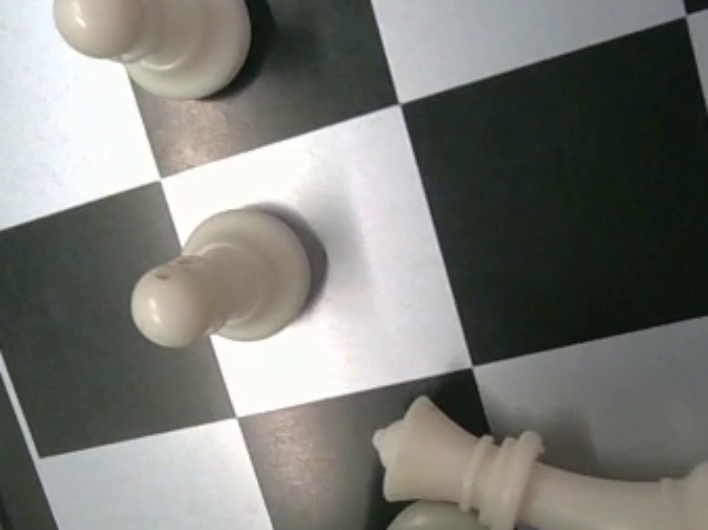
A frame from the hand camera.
Can you measure the surface at (600, 135) to the surface at (359, 185)?
Answer:
2.8 cm
How far away does the surface at (453, 292) sit from the point where this was shot?
Answer:
Close to 9.5 cm.
Let me know the depth of the surface at (470, 382).
Answer:
Maybe 9.7 cm.
Checking: how far is the surface at (179, 248) from my camera right now?
Answer:
Around 10.4 cm.
Estimate the camera's range to the surface at (359, 185).
Answer:
I'd estimate 9.7 cm.
The surface at (665, 137) closer than 13 cm to the lens?
Answer:
yes
What's the depth of the surface at (321, 292) in this frame?
Answer:
Looks like 10.0 cm.
